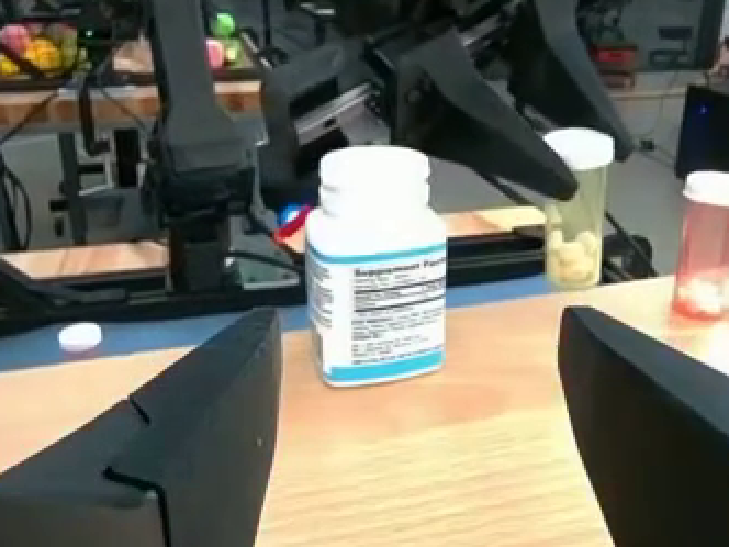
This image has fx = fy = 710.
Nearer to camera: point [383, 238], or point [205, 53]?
Point [383, 238] is in front.
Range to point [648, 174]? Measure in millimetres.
That's 3757 mm.
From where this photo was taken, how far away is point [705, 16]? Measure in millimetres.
That's 4574 mm.
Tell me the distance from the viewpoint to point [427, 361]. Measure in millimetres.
Approximately 277 mm.
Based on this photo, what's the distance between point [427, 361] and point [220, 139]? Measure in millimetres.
372 mm or so.
